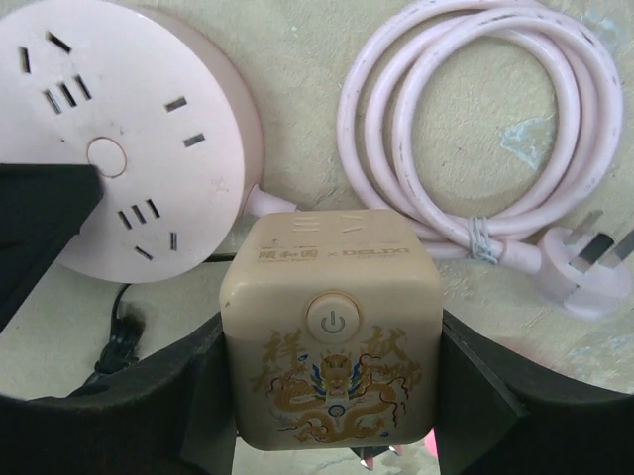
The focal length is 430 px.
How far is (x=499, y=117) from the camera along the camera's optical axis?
163mm

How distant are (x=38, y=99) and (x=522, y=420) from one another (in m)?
0.169

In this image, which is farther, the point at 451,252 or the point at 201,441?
the point at 451,252

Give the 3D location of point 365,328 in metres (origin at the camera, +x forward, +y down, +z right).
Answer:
(0.105, 0.022, 0.012)

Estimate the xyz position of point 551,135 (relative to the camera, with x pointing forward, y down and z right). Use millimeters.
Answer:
(164, -40, 92)

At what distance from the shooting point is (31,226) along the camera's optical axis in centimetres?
13.7

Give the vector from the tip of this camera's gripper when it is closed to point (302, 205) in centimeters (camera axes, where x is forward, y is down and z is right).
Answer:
(3.7, -4.2, -1.3)

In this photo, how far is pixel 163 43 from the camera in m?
0.139

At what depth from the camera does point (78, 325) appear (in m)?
0.220

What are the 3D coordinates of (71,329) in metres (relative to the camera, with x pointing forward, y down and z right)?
(0.221, 0.046, -0.123)

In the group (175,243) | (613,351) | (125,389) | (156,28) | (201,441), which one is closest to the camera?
(125,389)

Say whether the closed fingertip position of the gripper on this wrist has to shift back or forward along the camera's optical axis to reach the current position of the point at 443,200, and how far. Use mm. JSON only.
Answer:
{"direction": "forward", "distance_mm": 30}

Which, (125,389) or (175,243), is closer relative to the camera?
(125,389)

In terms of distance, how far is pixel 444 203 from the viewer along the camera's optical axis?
0.583 feet

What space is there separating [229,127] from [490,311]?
0.139m

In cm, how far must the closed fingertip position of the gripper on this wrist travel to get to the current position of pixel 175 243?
6.7

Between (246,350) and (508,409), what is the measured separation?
6.2 cm

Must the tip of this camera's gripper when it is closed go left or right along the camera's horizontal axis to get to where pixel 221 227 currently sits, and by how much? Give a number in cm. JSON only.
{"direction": "left", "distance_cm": 4.2}

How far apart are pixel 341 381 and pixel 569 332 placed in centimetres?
14.2

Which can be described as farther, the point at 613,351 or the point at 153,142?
the point at 613,351

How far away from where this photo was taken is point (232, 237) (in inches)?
7.56

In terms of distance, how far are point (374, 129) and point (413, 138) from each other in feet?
0.054

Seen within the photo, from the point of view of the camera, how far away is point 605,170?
16.4cm

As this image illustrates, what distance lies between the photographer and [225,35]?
16.3 centimetres

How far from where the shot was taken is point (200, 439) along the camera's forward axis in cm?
9.8

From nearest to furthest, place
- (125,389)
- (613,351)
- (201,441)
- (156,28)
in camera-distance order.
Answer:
(125,389) < (201,441) < (156,28) < (613,351)

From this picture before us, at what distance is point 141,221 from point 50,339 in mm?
111
